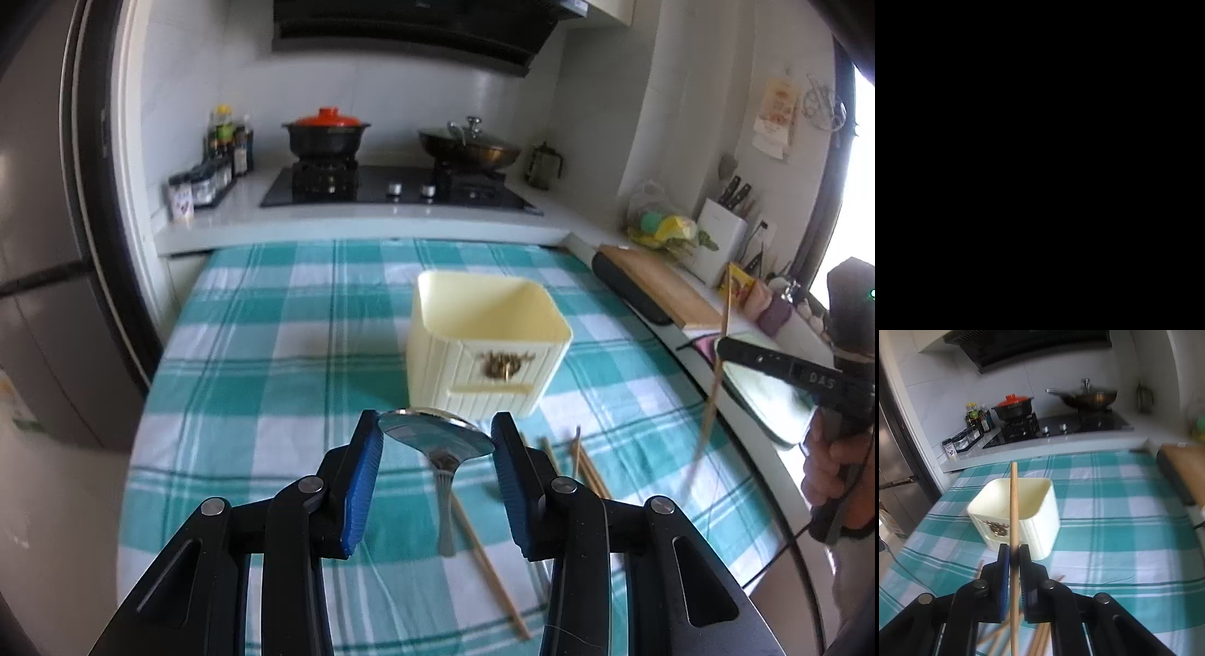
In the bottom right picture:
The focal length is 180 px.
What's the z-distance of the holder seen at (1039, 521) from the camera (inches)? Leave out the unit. 12.1
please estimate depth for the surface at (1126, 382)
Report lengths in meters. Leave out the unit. 0.926
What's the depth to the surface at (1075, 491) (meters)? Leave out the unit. 0.523
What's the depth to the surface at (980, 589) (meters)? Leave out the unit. 0.070
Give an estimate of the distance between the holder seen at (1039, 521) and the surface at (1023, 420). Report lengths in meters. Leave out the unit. 0.781
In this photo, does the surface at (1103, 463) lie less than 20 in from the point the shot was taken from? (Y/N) N.
